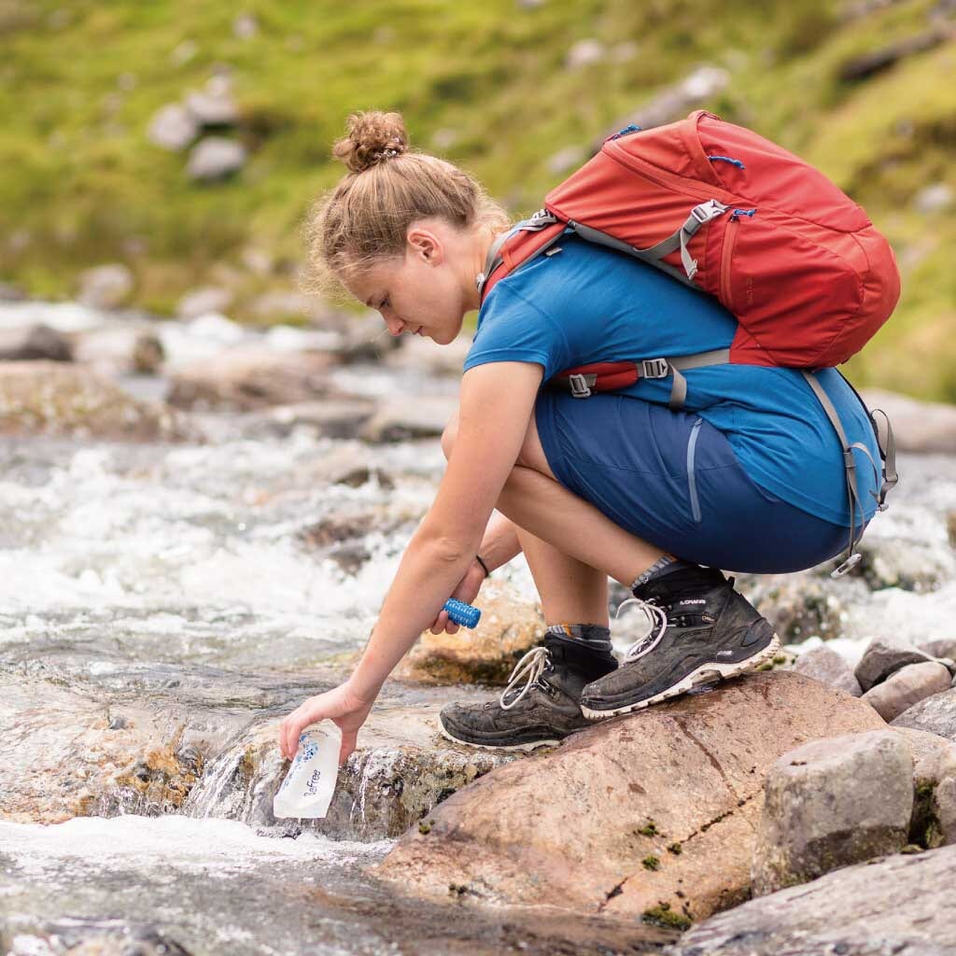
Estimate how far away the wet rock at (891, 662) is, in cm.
458.2
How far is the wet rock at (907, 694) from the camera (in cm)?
426.2
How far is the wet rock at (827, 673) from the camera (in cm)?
473.4
